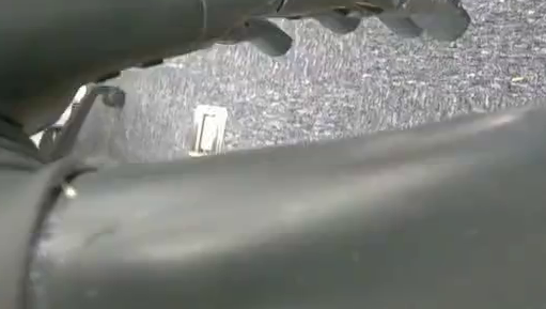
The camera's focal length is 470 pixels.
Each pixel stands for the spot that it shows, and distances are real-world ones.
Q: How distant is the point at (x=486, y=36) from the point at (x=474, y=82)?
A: About 2.9 centimetres.
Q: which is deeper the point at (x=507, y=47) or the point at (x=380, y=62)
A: The point at (x=380, y=62).
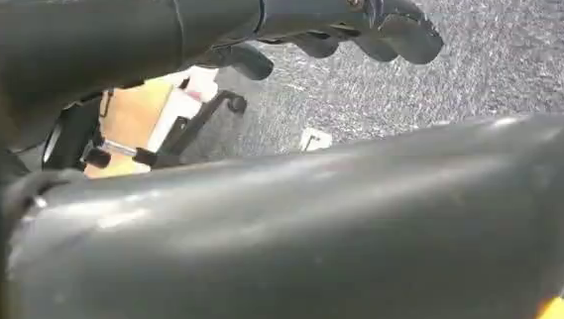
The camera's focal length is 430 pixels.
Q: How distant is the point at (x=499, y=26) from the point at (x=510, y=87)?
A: About 5.8 centimetres.
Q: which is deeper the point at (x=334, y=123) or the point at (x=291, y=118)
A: The point at (x=291, y=118).
